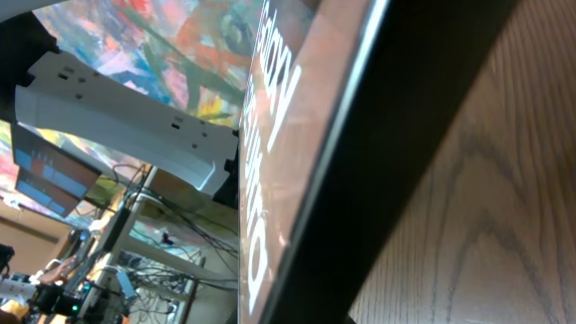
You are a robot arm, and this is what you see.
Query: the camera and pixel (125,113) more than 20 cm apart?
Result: Yes.
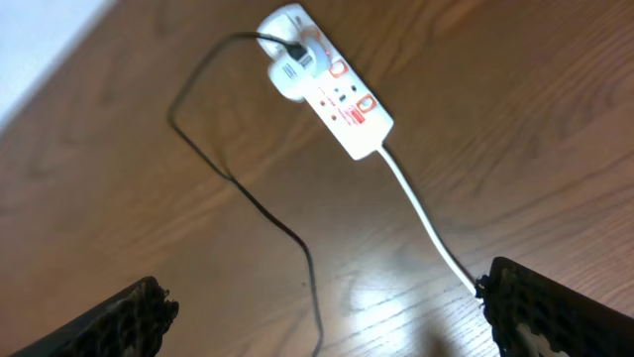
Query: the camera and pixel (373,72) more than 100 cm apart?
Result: No.
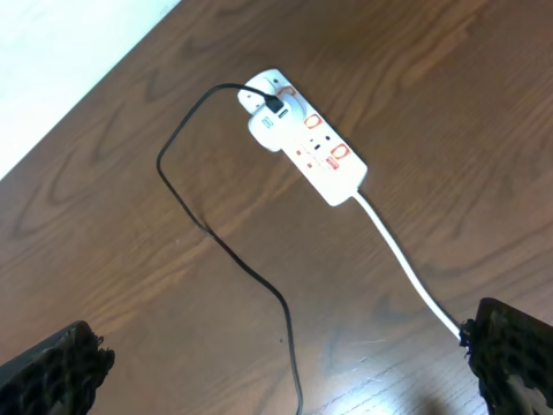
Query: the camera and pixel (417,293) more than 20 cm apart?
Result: Yes.
